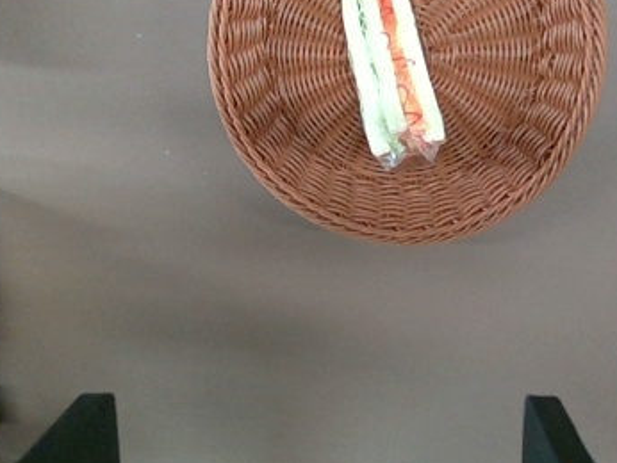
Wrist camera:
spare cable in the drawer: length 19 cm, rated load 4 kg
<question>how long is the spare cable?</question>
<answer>19 cm</answer>
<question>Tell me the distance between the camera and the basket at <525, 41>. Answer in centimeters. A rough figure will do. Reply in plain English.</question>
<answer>Around 52 centimeters.</answer>
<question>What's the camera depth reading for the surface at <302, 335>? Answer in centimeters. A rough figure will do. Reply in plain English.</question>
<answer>It's about 65 centimeters away.</answer>
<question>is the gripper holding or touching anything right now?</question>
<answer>No, the dark gripper tips are apart with nothing between them.</answer>
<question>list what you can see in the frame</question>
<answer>A round wicker basket, a long plastic-wrapped item, a plain grey surface and two dark gripper tips.</answer>
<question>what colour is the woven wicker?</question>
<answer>Reddish brown</answer>
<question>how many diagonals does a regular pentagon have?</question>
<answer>Five</answer>
